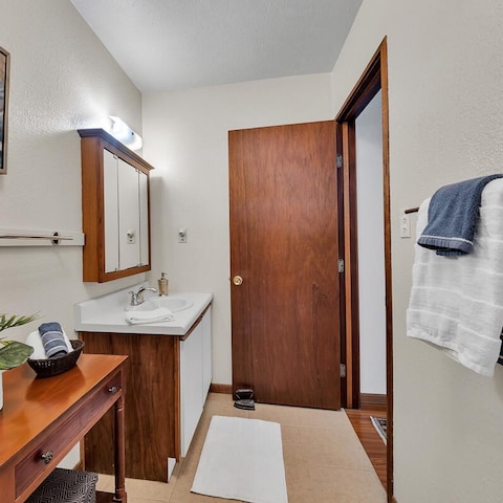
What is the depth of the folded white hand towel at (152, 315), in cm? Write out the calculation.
Endpoints: (125, 319), (172, 313)
Physical span ≈ 25.8 cm
Span in the image = sqrt((172 - 125)^2 + (319 - 313)^2) = 47 px
Focal length ≈ 280 px
Depth = focal length * physical span / span in the image = 280 * 25.8 / 47 = 153.7 cm
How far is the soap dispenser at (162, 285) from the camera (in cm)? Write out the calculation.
Endpoints: (162, 272), (162, 296)
Physical span ≈ 19.4 cm
Span in the image = 296 - 272 = 24 px
Depth = focal length * physical span / span in the image = 280 * 19.4 / 24 = 226.3 cm
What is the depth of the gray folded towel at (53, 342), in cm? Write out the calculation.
Endpoints: (48, 322), (58, 356)
Physical span ≈ 13.6 cm
Span in the image = sqrt((58 - 48)^2 + (356 - 322)^2) = 35 px
Depth = focal length * physical span / span in the image = 280 * 13.6 / 35 = 108.8 cm
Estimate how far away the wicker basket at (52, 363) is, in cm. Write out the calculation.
Endpoints: (30, 368), (83, 344)
Physical span ≈ 21.0 cm
Span in the image = sqrt((83 - 30)^2 + (368 - 344)^2) = 58 px
Depth = focal length * physical span / span in the image = 280 * 21.0 / 58 = 101.4 cm
